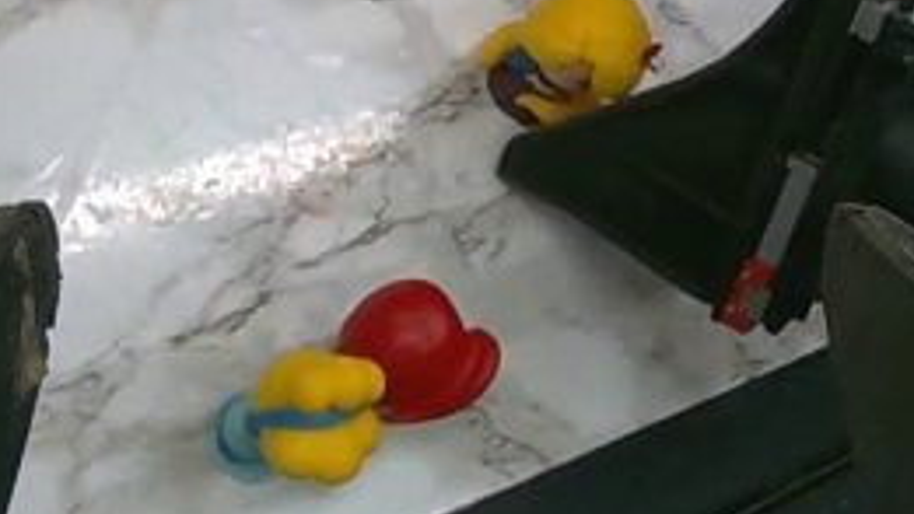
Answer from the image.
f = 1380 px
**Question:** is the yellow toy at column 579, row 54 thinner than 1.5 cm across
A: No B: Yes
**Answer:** A

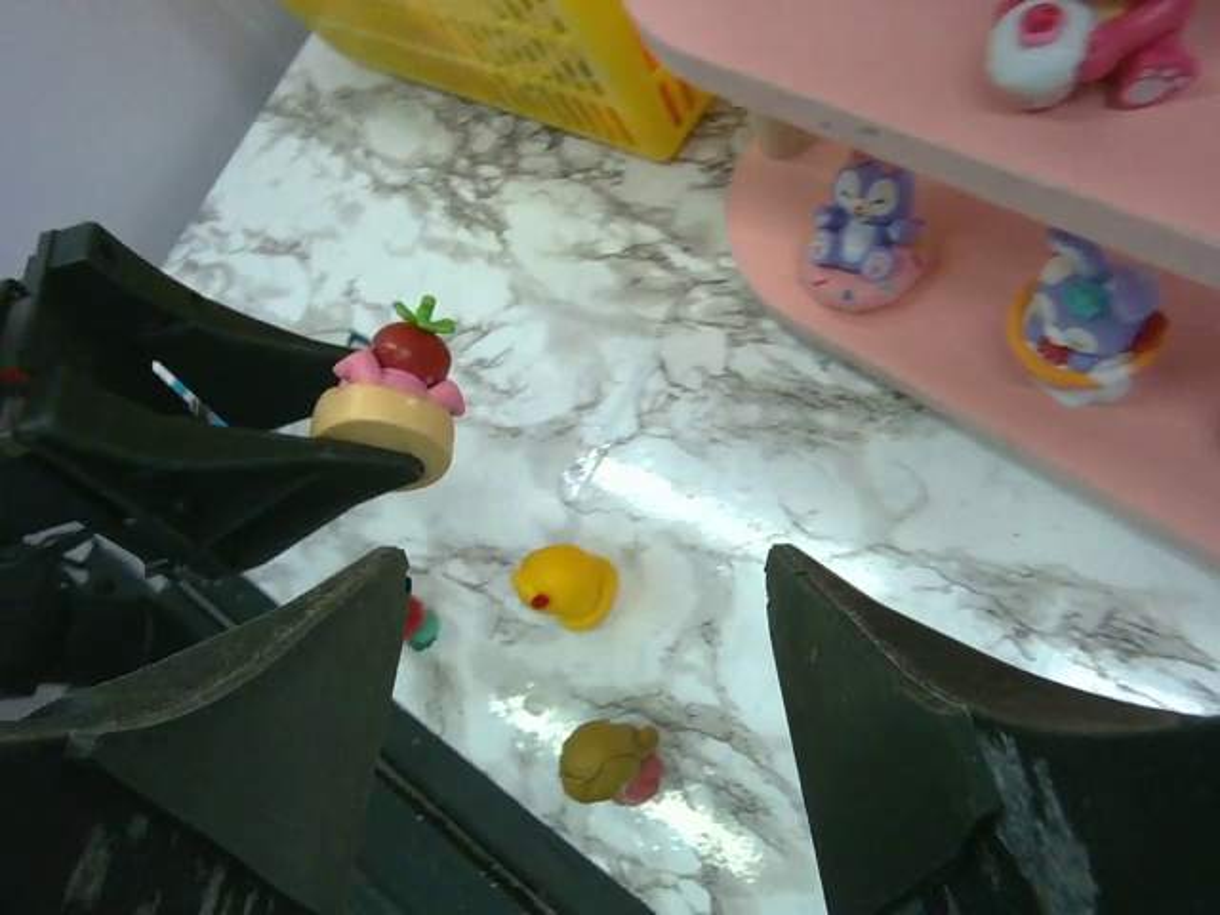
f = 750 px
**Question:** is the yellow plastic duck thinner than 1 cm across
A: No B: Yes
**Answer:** A

